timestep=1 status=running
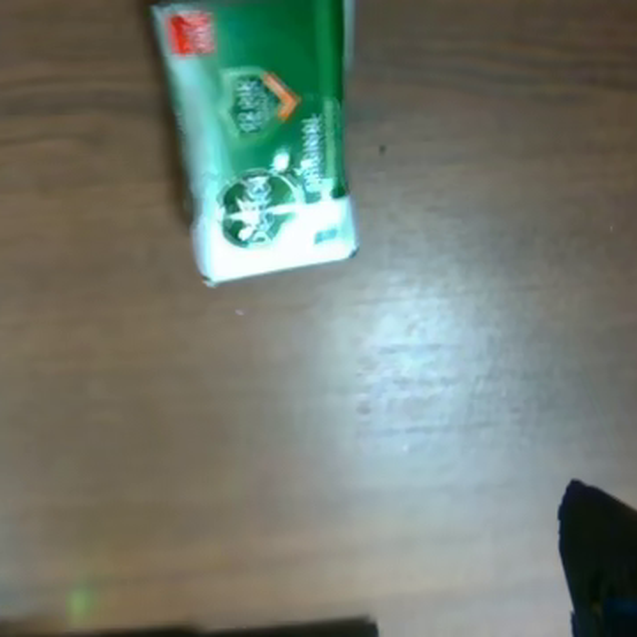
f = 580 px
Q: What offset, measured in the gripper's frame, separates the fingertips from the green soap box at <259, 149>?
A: 0.2 in right, 1.8 in up, 4.2 in forward
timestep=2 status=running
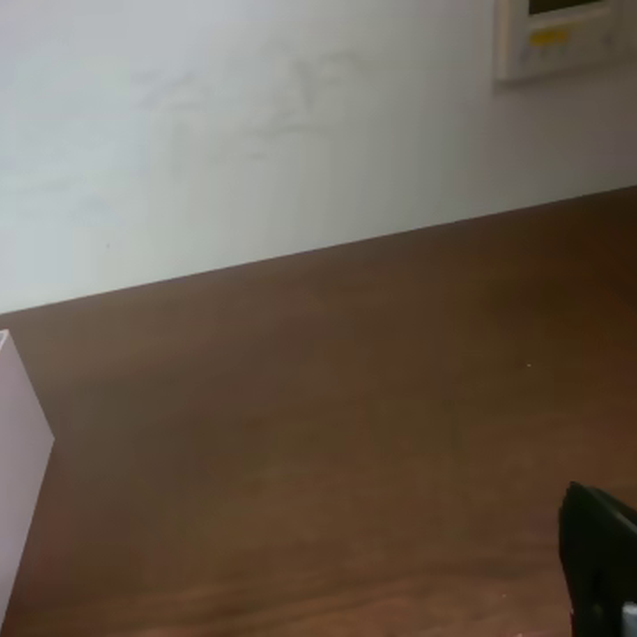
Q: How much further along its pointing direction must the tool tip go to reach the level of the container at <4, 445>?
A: 7.9 in
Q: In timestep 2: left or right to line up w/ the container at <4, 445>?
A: left
